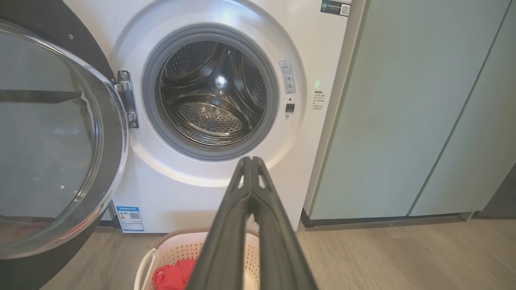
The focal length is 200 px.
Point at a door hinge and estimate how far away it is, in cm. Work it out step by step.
Position in the image: (124, 85)
Edges: (120, 70), (132, 127)
Apparent size = sqrt((132 - 120)**2 + (127 - 70)**2) = 58 px
True size ~ 13.9 cm
Distance = focal length * true size / apparent size = 200 * 13.9 / 58 = 47.9 cm
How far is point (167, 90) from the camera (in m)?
0.49
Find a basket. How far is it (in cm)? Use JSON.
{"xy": [179, 246], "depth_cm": 53.6}
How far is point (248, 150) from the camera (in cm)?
57.0
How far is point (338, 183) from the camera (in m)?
0.64
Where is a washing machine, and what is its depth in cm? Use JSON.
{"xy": [156, 89], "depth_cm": 47.7}
